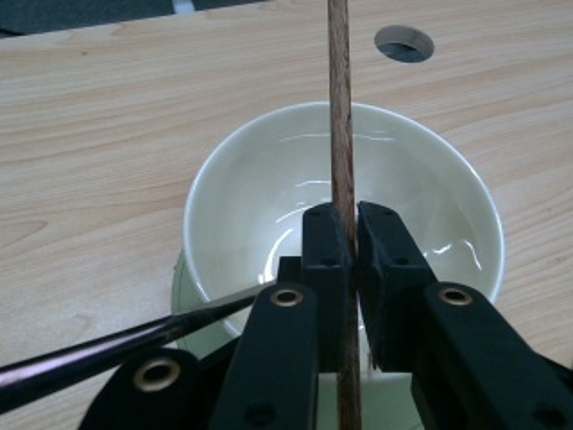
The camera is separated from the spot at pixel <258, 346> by 0.06 metres.
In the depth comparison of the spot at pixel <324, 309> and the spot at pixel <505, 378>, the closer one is the spot at pixel <505, 378>.
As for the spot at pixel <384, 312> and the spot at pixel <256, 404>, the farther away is the spot at pixel <384, 312>.
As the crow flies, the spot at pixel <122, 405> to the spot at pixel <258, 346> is 0.02 metres.
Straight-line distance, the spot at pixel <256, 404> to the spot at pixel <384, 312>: 0.04 metres.
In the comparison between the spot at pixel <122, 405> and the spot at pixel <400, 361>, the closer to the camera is the spot at pixel <122, 405>.
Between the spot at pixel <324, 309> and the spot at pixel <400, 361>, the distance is 0.02 metres.
